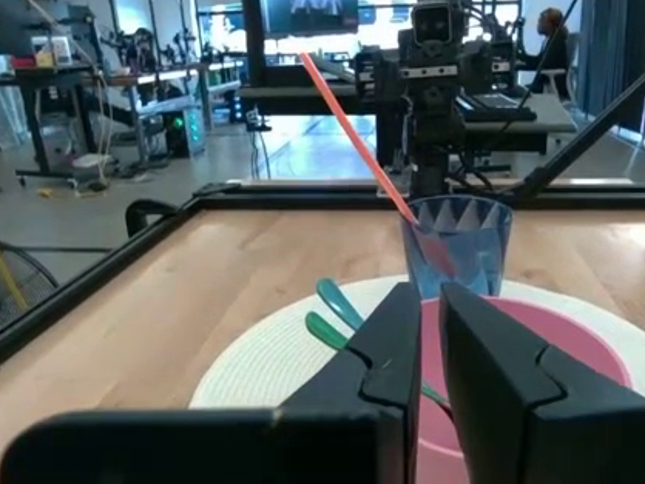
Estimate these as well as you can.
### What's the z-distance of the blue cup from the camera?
36.2 centimeters

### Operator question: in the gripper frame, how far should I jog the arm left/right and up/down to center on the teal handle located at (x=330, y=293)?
3.9 centimeters to the left, 9.6 centimeters down

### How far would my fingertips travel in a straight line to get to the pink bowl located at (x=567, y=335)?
23.4 centimeters

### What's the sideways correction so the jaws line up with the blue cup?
4.7 centimeters to the right

